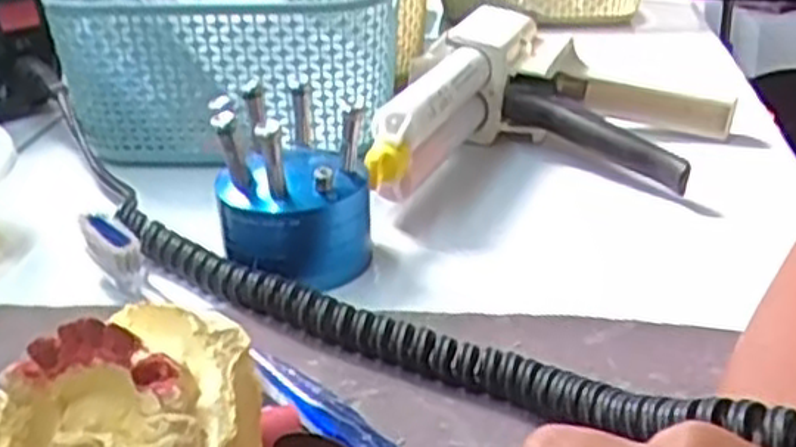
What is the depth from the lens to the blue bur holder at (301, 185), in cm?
36.7
